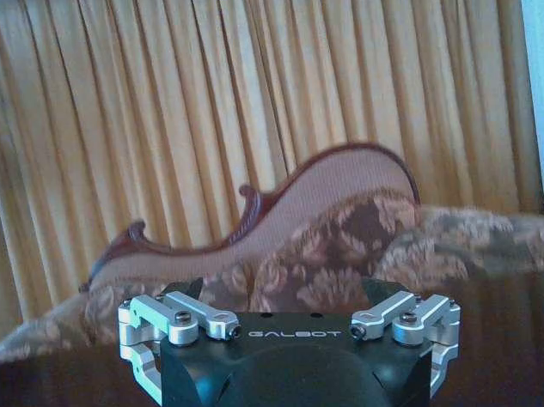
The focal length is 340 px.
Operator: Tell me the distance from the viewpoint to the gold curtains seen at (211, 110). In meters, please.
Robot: Approx. 2.10 m.
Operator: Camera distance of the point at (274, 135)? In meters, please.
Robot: Approx. 2.10 m.
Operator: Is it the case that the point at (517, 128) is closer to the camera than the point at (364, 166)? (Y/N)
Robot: N.
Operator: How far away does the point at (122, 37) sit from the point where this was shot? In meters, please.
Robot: Approx. 2.06 m.
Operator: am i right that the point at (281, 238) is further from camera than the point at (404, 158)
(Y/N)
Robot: N.
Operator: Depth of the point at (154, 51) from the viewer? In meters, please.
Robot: Approx. 2.06 m.
